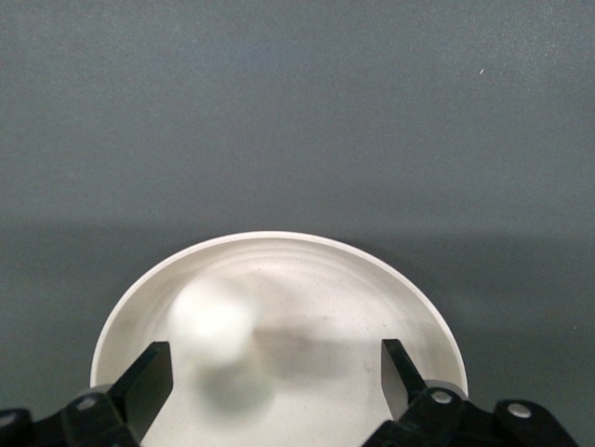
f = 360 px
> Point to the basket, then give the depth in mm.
not found
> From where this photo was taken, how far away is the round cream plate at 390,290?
186 millimetres
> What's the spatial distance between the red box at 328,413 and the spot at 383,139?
not in frame
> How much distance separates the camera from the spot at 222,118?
183 millimetres
